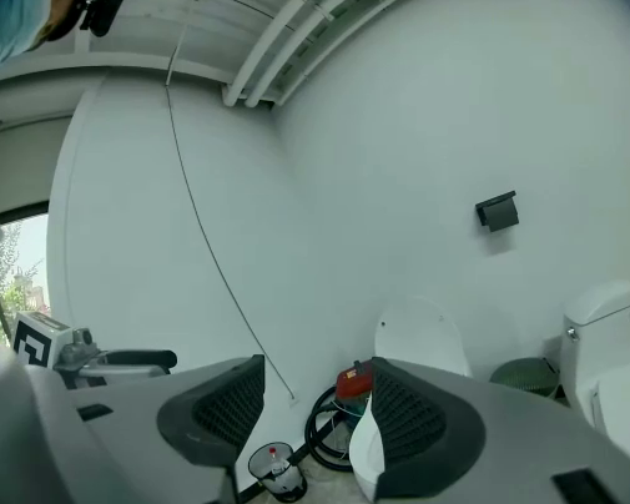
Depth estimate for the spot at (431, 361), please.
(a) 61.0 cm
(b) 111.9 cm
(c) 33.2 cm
a

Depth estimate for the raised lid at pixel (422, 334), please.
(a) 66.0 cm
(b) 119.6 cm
a

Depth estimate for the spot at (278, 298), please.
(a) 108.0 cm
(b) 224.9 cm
a

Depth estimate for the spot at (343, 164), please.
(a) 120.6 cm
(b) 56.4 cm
a

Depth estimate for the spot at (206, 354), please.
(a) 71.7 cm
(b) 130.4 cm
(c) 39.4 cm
a

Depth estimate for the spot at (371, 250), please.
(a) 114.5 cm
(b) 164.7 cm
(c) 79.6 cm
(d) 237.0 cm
a

